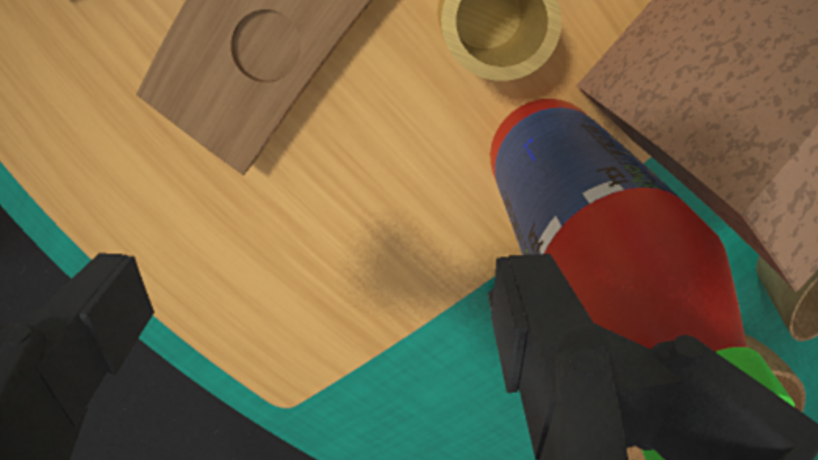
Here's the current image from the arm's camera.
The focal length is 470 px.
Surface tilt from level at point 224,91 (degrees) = 0°
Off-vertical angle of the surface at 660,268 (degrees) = 22°
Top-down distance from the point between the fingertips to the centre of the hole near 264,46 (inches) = 2 inches
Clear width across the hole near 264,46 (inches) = 1 inch
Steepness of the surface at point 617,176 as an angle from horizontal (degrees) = 90°
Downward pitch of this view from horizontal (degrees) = 60°
